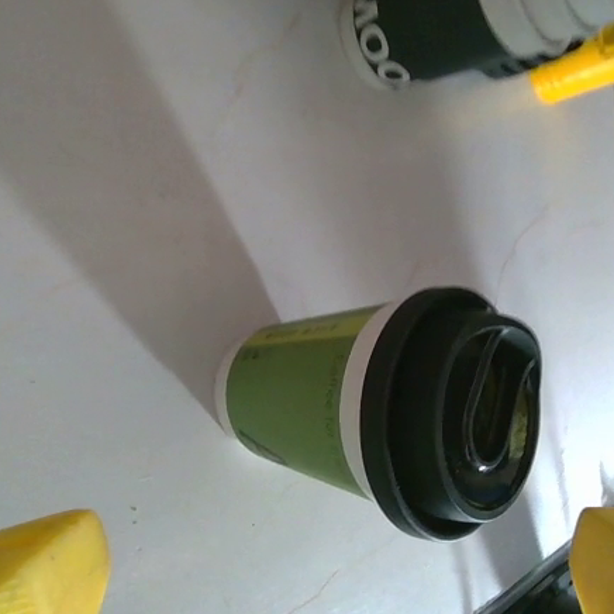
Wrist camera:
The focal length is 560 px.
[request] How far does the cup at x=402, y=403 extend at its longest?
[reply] I make the cup at x=402, y=403 about 12.2 cm.
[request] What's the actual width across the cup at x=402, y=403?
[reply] Probably around 8.1 cm.
